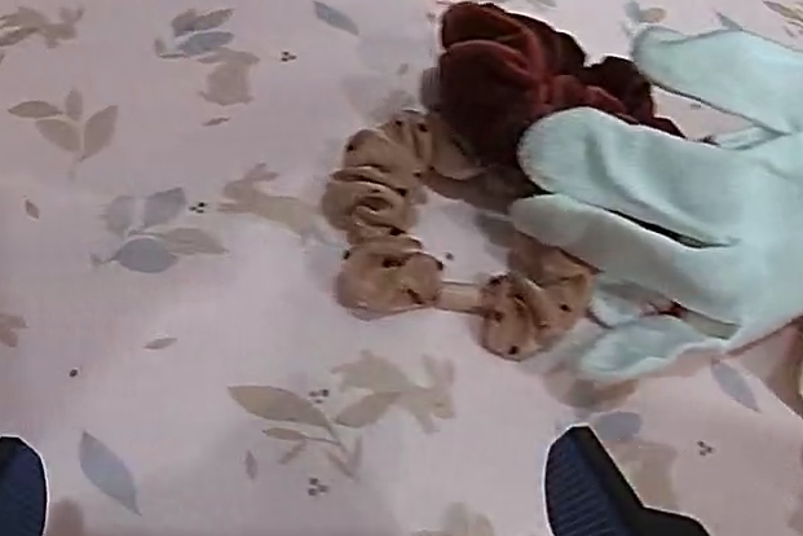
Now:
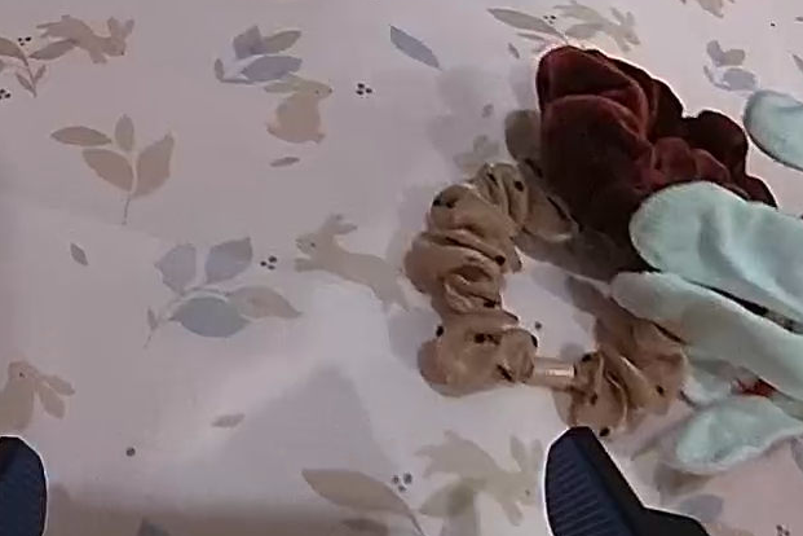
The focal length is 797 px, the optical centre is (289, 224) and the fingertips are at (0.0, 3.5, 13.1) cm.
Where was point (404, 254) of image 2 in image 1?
[321, 195]
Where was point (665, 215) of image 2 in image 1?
[548, 140]
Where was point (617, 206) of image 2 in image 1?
[509, 138]
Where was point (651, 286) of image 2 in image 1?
[544, 208]
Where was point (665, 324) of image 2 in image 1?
[569, 249]
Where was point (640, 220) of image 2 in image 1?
[526, 146]
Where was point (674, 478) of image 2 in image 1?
[588, 394]
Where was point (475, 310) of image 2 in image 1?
[380, 236]
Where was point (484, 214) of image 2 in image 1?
[387, 152]
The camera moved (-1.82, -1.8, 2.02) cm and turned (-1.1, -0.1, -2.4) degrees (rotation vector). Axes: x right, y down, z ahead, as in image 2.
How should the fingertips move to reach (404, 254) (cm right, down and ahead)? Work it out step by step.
In image 1: (321, 195)
Lens distortion: small
Without the rotation = (321, 195) rotated by (1.1, 0.1, 2.4) degrees = (324, 181)
Parallax in x = 324 - 404 = -80 px
Pixels from centre = 324 - 289 = 35 px
Depth = (focal length * move right - pixels from centre * move ahead) / parallax = (797 * (-1.82) - 35 * 2.02) / (-80) = (-1450.54 - 70.7) / (-80) = -1521.24 / (-80) = 19.0 cm
Right of the camera = (x - centre x) * depth / focal length = (404 - 289) * 19.0 / 797 = 2.7 cm
Down from the camera = (y - centre y) * depth / focal length = (254 - 224) * 19.0 / 797 = 0.7 cm
From the fingertips = (right, down, depth) - fingertips = (2.7, 0.7, 19.0) - (0.0, 3.5, 13.1) = (2.7, -2.8, 5.9) cm
Between the fingers? no
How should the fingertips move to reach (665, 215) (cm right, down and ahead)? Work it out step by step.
In image 1: (548, 140)
Lens distortion: too large to triangulate
Estimated depth ~ 15.3 cm
Right of the camera ~ 7.8 cm
Down from the camera ~ -0.2 cm
From the fingertips = (right, down, depth) - fingertips = (7.8, -0.2, 15.3) - (0.0, 3.5, 13.1) = (7.8, -3.7, 2.2) cm
Between the fingers? no
